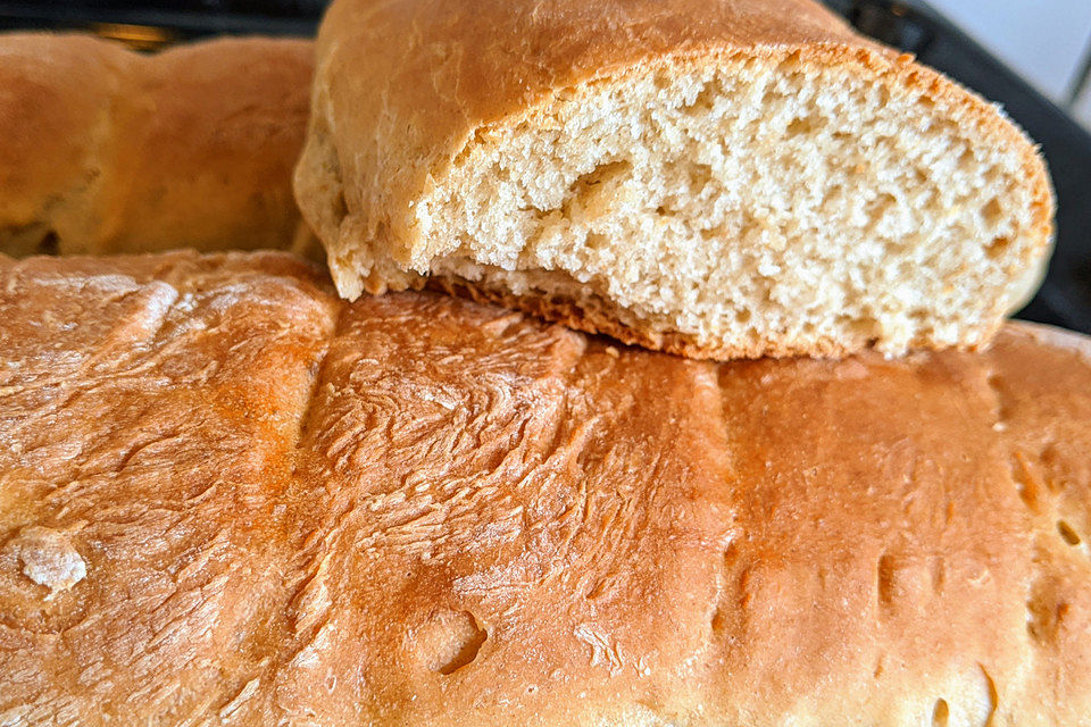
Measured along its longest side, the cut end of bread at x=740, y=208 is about 0.093 meters.
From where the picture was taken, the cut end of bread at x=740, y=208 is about 0.145 meters away.
